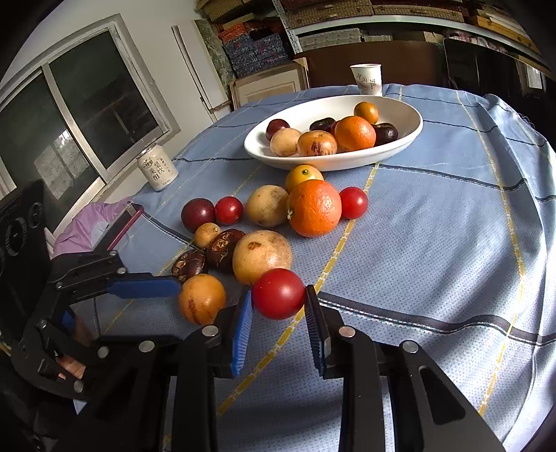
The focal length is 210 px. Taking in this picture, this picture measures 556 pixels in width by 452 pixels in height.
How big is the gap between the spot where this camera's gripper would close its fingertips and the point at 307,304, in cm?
2.5

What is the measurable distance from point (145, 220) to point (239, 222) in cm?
22.0

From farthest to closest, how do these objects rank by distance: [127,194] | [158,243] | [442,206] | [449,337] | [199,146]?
[127,194] > [199,146] > [158,243] > [442,206] > [449,337]

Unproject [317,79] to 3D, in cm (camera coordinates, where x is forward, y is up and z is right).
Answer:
(106.7, 99.8, 23.9)

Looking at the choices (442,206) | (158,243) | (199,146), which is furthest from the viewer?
(199,146)

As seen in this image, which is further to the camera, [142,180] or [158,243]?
[142,180]

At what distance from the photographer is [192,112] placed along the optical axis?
4.143 feet

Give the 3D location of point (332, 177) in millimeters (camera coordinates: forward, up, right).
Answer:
(225, 66, 59)

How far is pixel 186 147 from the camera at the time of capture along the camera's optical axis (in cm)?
51.0

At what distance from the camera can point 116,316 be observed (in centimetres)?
18.5

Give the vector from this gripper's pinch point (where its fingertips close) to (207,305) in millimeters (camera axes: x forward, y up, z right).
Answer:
(10, -11, -51)

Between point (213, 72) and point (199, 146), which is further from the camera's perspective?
point (213, 72)

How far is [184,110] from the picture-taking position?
1.210 metres

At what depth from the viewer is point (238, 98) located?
4.519 ft

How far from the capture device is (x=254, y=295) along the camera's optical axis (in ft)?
0.374

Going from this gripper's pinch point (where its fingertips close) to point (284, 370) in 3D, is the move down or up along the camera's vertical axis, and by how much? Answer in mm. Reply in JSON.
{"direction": "down", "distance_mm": 45}

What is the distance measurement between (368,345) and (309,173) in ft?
0.498

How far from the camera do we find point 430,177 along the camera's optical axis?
0.583 feet

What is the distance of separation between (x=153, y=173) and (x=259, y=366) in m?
0.397

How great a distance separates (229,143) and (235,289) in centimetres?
36.0

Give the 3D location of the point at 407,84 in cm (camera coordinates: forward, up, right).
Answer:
(80.7, 85.3, 71.3)

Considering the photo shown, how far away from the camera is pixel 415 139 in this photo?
22.9 centimetres

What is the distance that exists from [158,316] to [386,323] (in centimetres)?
19.0

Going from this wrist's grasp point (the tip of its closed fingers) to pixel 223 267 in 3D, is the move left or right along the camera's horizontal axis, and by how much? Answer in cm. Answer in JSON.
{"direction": "left", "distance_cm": 4.7}

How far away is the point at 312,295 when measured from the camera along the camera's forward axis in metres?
0.109

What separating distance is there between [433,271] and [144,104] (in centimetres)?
166.3

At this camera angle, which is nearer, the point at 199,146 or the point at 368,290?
the point at 368,290
